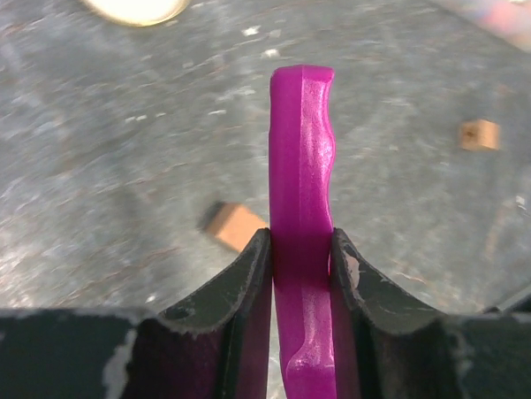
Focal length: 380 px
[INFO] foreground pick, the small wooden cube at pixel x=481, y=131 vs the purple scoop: purple scoop
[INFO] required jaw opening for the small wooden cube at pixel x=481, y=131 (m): 0.044
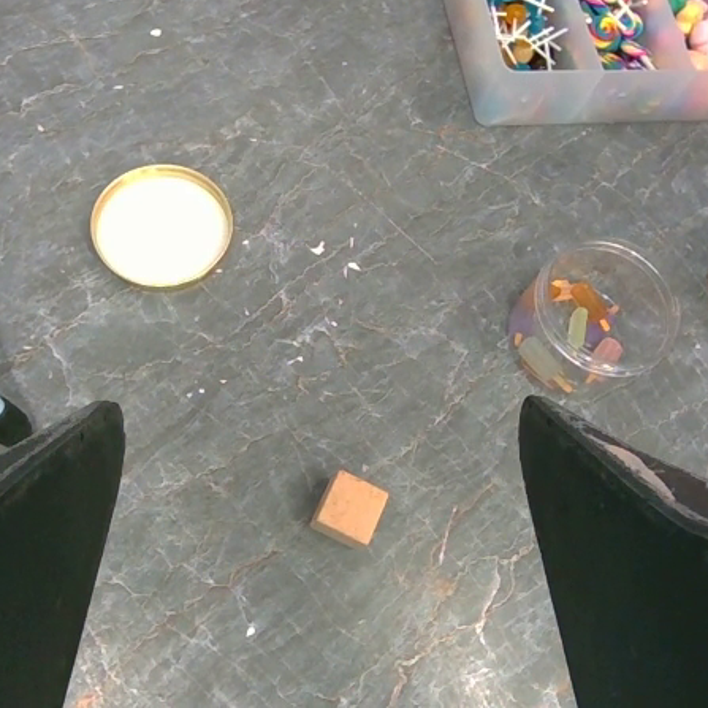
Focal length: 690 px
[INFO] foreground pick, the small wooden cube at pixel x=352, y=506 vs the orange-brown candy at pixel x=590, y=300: small wooden cube
